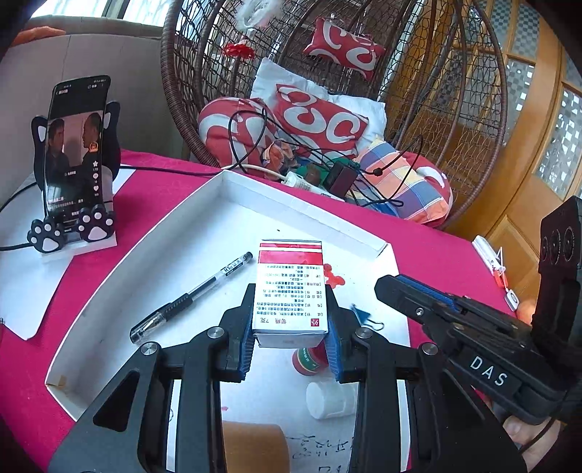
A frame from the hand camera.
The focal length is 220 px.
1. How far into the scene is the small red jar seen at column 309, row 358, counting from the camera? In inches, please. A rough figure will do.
around 6 inches
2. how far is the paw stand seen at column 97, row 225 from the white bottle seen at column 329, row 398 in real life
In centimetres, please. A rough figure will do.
around 24 centimetres
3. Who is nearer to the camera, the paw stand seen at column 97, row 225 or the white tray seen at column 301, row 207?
the paw stand
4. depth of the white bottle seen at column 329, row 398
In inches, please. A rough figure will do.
around 5 inches
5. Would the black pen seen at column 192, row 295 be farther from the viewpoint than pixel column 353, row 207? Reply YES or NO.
NO
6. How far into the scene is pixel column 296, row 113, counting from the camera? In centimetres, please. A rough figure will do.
around 67 centimetres
